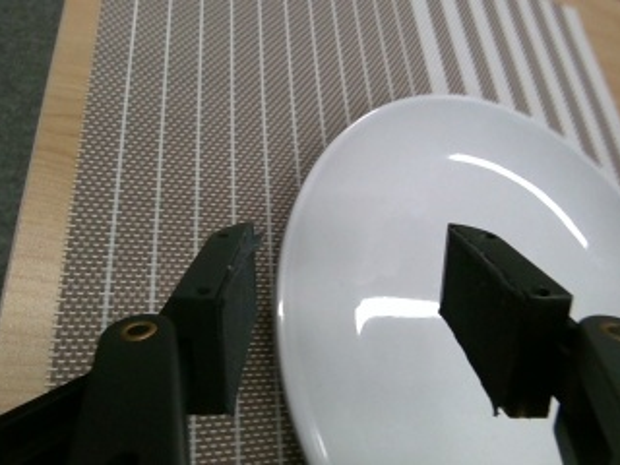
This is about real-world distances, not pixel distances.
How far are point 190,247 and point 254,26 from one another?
0.107 meters

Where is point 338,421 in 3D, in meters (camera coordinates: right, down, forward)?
(0.009, 0.060, 0.132)

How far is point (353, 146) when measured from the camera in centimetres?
15.9

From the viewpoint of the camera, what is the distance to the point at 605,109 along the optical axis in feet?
0.874

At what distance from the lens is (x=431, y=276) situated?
169 mm

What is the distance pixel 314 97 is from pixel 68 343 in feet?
0.427

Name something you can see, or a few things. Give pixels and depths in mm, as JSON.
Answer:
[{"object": "plate", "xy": [365, 231], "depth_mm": 165}]

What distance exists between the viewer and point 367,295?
0.156 m

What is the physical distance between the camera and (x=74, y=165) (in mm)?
136

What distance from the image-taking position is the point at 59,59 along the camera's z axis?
148mm

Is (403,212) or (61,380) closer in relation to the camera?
(61,380)

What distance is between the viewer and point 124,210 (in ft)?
0.447

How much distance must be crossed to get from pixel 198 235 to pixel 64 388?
8.1 cm

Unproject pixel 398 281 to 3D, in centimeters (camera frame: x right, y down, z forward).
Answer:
(3.4, 1.9, 16.2)

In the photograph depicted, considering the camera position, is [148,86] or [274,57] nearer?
[148,86]

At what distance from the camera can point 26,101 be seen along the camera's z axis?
0.827 meters

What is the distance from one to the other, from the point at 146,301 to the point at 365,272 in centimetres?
7.7
